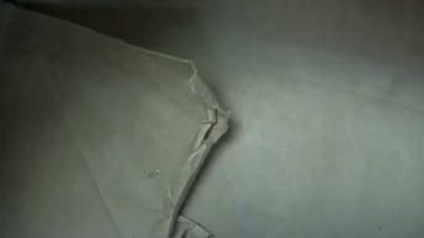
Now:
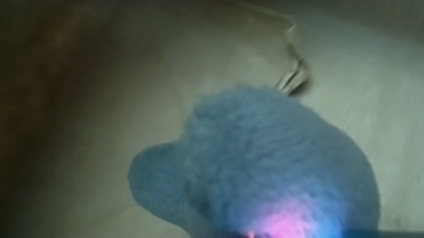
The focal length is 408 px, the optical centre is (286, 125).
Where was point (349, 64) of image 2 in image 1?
[282, 96]
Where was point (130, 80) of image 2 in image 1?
[28, 152]
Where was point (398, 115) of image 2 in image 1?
[348, 152]
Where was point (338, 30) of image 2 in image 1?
[263, 55]
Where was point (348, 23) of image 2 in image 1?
[274, 46]
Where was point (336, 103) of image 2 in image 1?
[271, 147]
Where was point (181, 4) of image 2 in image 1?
[73, 50]
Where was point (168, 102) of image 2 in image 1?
[74, 174]
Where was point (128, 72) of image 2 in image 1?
[24, 144]
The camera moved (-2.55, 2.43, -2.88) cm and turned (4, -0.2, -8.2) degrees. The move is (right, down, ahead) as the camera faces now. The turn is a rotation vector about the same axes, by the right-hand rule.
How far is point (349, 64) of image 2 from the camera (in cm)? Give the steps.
In image 1: (282, 96)
Lens distortion: small
With the camera's turn undone = (282, 96) rotated by (-4, 0.2, 8.2) degrees = (286, 124)
Shift in x = 286 - 349 = -63 px
Pixels from centre = 286 - 286 = 0 px
Depth = (focal length · move right - pixels from centre · move ahead) / shift = (408 · (-2.55) - 0 · (-2.88)) / (-63) = (-1040.4 - 0) / (-63) = -1040.4 / (-63) = 16.5 cm
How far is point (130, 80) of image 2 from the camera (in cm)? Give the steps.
In image 1: (28, 152)
Lens distortion: too large to triangulate
Depth by eye ≈ 16.3 cm
